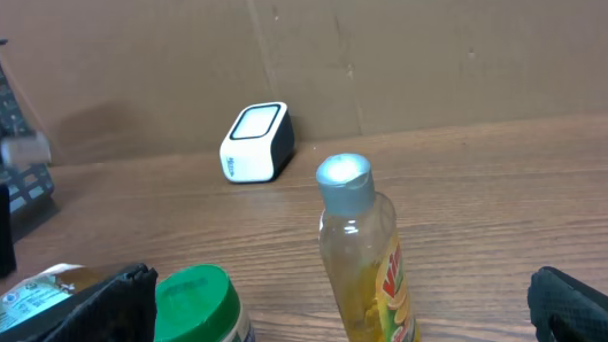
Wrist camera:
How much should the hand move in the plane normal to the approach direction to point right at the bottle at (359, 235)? right by 0.4 centimeters / down by 6.2 centimeters
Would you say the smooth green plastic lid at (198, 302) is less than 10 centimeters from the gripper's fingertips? no
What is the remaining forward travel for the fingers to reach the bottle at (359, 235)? about 9.9 centimeters
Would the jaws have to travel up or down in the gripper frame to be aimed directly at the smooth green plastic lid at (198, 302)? down
